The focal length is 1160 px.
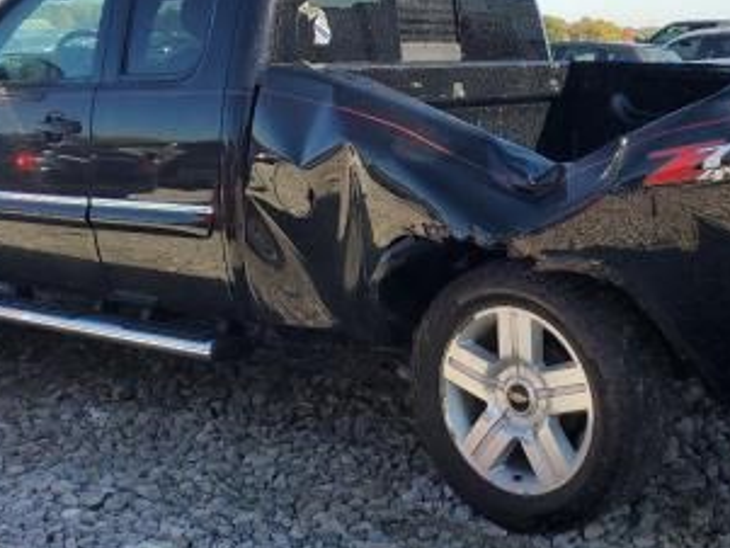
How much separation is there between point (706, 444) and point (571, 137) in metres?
1.55

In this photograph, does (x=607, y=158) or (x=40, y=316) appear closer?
(x=607, y=158)

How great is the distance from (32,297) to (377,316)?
7.42 feet

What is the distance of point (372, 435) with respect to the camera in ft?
14.9

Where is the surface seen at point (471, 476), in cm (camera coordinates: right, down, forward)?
(33, 63, 364)

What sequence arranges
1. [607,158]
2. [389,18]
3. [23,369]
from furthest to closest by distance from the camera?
[23,369] → [389,18] → [607,158]

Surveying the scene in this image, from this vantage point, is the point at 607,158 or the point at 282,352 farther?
the point at 282,352

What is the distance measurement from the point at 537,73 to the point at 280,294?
1.58m

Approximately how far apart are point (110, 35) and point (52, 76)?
1.39ft

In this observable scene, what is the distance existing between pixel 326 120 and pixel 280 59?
0.39 meters

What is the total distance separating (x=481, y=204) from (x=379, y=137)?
441 mm

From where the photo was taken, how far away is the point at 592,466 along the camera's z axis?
332 cm

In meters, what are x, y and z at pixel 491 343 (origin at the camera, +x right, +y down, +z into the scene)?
(0.40, 0.22, 3.68)

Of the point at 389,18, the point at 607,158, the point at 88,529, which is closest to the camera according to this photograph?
the point at 607,158

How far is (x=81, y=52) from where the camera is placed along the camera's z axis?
4888 millimetres

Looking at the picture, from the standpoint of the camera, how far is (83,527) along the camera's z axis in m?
3.89

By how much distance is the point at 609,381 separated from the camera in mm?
3255

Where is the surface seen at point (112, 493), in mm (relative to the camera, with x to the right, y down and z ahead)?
(-846, 744, 4156)

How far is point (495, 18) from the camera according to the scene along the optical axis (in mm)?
5185

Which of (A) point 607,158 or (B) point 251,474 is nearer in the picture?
(A) point 607,158

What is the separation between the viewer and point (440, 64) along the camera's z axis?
458 centimetres

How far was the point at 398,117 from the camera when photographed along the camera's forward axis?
12.2 ft

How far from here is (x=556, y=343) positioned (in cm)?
348
